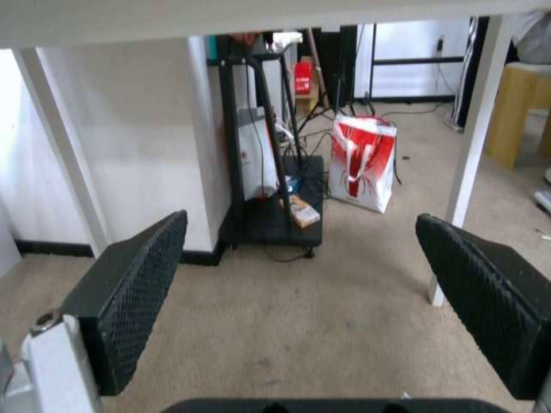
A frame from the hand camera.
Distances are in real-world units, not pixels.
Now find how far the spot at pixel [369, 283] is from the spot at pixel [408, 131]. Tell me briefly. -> Best guess: 149.2 cm.
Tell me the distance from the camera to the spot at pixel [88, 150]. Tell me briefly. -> It's about 100.3 cm away.
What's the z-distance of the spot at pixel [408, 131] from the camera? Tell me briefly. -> Estimated at 214.2 cm.
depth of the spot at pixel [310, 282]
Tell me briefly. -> Looks like 101.0 cm.
